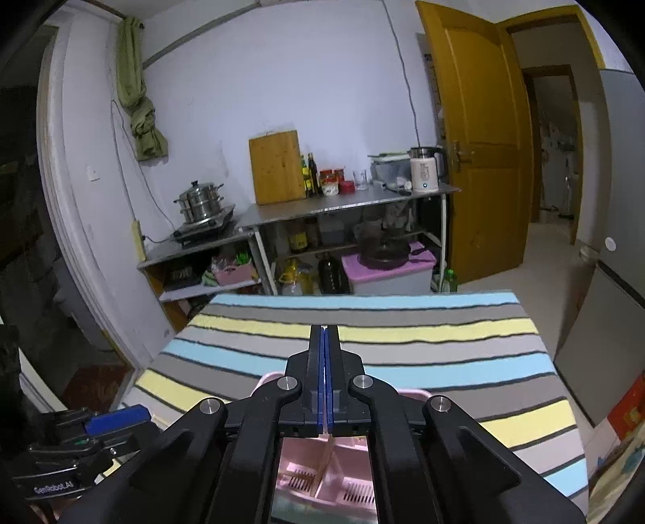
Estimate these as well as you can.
### Which is farther away in this picture, point column 132, row 201 or point column 493, row 358?
[A] point column 132, row 201
[B] point column 493, row 358
A

### am i right that point column 457, row 388 is further from camera than the holder @ column 343, row 480
[A] No
[B] Yes
B

### Need depth of point column 488, row 193 from the camera.
[A] 0.451 metres
[B] 1.266 metres
[C] 0.756 metres
B

